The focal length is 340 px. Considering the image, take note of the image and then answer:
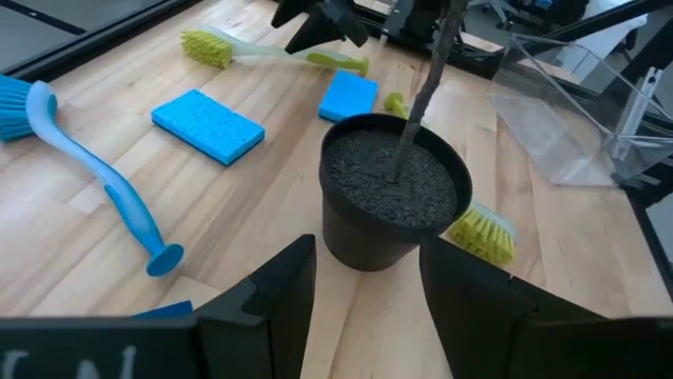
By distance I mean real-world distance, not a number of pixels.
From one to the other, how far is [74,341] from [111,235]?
11.38 inches

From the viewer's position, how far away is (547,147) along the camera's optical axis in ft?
1.499

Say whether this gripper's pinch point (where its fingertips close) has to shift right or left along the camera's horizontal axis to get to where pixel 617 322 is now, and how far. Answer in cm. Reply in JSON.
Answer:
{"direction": "right", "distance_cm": 2.3}

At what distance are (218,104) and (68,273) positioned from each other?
220mm

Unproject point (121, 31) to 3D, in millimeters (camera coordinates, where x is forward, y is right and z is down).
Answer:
(439, -284, -211)

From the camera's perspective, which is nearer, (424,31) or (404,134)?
(404,134)

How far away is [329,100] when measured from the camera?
0.441m

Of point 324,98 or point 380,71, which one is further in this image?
point 380,71

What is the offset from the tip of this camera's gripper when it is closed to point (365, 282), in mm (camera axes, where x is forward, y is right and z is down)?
(190, 13, 60)

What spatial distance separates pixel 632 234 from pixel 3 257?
643 millimetres

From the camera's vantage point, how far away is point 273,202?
333 millimetres

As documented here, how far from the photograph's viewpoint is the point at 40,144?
316 mm

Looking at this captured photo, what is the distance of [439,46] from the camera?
7.52 inches

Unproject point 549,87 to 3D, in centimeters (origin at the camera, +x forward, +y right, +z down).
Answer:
(44.3, 27.6, -13.7)

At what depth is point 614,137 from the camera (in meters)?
0.368

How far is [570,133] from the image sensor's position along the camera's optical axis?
0.418 meters

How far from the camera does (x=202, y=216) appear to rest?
306 mm

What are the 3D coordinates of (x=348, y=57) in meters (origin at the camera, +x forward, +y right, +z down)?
(0.515, 0.014, -0.205)

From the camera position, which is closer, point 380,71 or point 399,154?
point 399,154

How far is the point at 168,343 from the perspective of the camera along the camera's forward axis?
35mm

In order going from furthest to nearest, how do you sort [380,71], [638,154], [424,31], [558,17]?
1. [558,17]
2. [424,31]
3. [380,71]
4. [638,154]

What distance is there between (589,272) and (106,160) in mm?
511

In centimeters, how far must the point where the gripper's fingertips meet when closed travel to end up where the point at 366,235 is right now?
13.4

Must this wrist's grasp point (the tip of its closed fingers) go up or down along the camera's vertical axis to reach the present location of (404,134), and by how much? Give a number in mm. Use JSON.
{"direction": "up", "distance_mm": 59}

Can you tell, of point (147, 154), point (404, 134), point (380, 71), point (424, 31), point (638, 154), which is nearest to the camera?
point (404, 134)

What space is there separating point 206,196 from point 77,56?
0.261m

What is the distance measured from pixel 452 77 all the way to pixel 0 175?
0.606 metres
